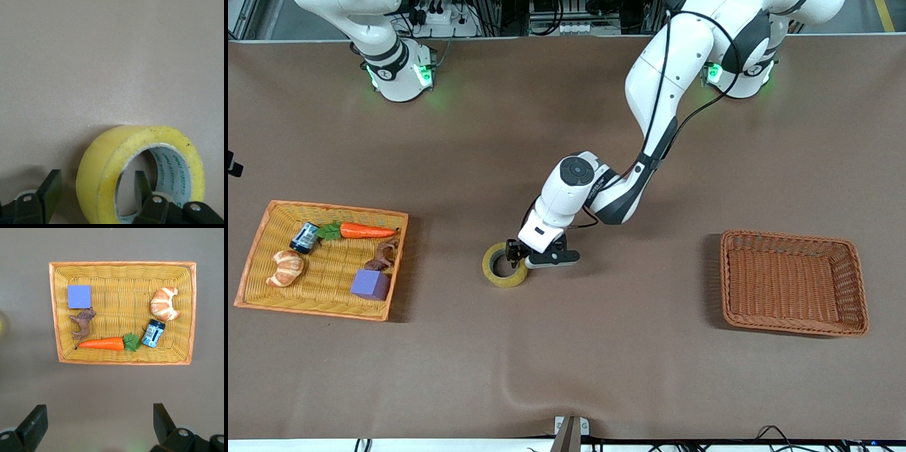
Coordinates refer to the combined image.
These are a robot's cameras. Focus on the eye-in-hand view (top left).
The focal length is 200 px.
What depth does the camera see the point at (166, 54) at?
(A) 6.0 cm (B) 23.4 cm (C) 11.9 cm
B
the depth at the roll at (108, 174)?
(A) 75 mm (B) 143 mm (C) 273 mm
B
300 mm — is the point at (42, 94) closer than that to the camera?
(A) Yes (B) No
A
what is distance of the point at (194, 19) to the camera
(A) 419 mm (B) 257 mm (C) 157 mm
B
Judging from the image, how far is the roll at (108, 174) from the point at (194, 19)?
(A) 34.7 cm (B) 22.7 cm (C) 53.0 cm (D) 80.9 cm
B
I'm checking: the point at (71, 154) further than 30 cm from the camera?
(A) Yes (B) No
B
